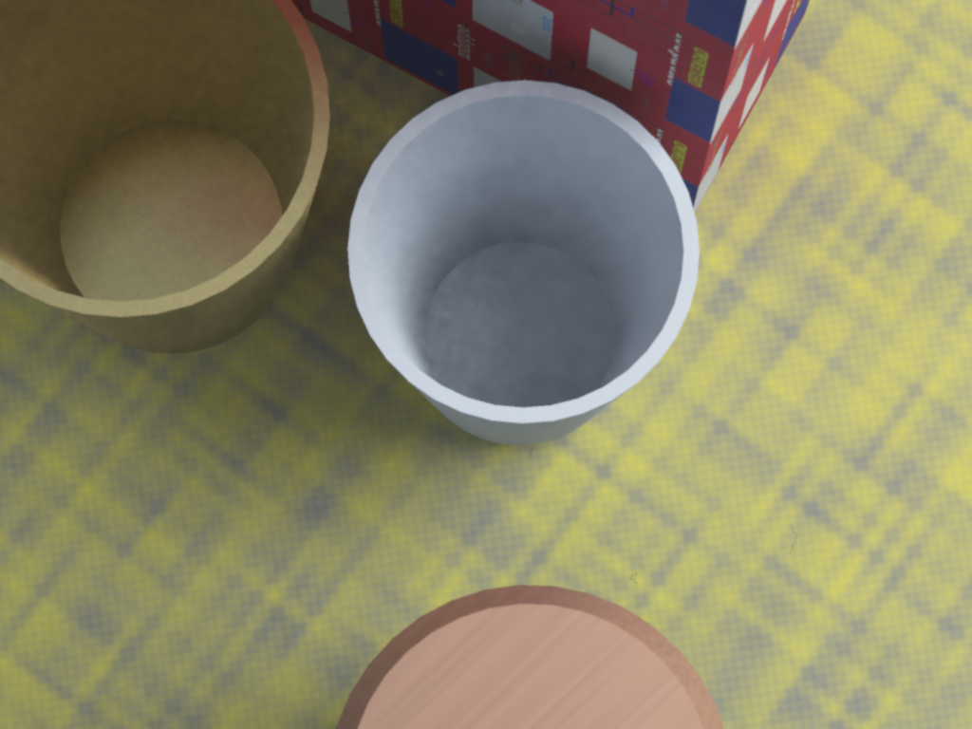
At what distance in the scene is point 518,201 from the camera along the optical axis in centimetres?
68.8

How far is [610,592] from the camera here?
702 mm

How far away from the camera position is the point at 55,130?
0.692m

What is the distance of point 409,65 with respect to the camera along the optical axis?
71.6cm

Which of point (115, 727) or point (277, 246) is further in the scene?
point (115, 727)

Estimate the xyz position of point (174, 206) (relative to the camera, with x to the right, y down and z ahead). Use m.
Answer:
(-0.069, -0.035, 0.714)

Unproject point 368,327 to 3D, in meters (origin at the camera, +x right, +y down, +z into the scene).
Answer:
(-0.023, -0.007, 0.624)

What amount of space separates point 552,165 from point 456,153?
0.94 inches

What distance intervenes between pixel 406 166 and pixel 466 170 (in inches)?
1.06

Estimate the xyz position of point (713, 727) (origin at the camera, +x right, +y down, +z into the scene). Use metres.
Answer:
(0.041, 0.066, 0.589)

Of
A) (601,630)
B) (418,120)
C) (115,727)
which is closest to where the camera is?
(601,630)

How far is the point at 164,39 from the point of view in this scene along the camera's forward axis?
67.6 centimetres

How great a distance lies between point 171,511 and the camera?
0.705 m

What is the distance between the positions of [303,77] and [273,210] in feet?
0.278

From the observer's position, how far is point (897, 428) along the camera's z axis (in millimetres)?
709

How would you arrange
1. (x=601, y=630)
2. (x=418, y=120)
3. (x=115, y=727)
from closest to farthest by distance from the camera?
(x=601, y=630) < (x=418, y=120) < (x=115, y=727)

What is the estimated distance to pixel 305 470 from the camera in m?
0.707

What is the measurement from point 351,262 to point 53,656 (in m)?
0.129

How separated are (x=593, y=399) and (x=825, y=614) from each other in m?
0.106

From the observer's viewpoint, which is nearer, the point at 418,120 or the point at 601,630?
the point at 601,630

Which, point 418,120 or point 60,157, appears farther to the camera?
point 60,157

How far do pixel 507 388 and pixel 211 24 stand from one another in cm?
10.6

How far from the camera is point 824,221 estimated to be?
0.717 meters
